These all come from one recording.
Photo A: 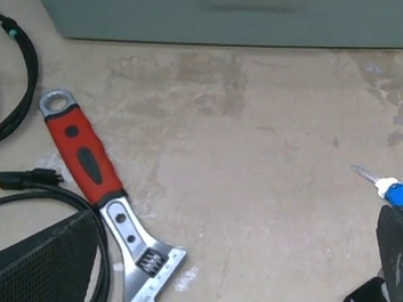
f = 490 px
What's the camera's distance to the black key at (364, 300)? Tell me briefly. Close to 39.7 cm.
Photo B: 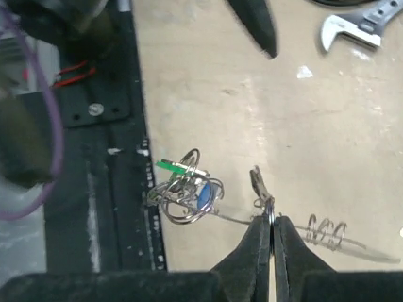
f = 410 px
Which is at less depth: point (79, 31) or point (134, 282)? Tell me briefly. Point (134, 282) is in front.
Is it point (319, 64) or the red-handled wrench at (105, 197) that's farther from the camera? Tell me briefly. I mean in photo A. It would be point (319, 64).
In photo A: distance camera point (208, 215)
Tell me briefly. That's 44.1 cm.
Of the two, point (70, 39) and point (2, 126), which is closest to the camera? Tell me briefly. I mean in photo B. Point (2, 126).
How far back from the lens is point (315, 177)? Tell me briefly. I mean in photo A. The depth is 45.7 cm.
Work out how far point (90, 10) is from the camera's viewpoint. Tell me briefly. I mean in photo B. It's about 37.3 cm away.
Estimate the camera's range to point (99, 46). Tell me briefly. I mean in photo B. Roughly 45.6 cm.
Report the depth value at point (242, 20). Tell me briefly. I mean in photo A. It's 48.5 cm away.
